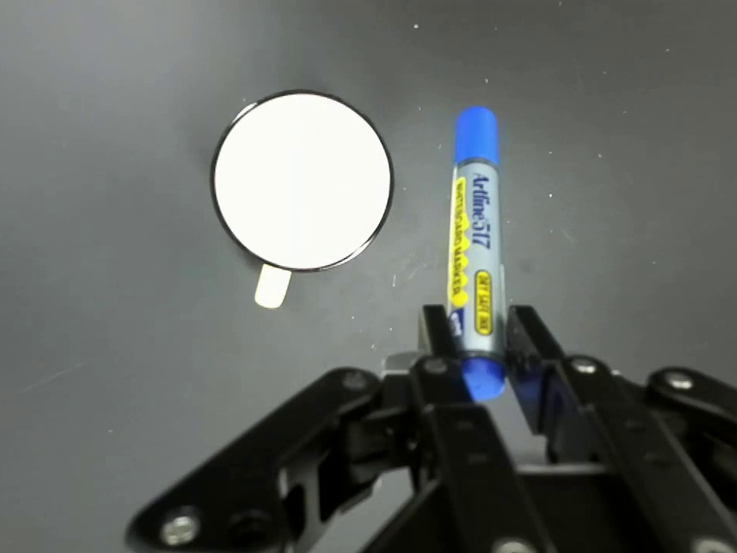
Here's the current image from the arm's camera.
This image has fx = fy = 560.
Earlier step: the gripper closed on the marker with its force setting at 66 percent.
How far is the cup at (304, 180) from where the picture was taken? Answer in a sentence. I'd estimate 11.5 inches.
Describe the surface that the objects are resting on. The objects are on a smooth, dark grey surface with a few small specks and scratches.
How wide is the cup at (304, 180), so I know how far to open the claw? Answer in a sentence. That'd be about 3.7 inches.
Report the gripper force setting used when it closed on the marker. The gripper force setting was 66 percent.
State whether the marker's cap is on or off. The cap is on.
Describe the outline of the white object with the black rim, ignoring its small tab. Its outline is round, like a circle.
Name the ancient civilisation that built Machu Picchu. Machu Picchu was built by the Inca civilisation.
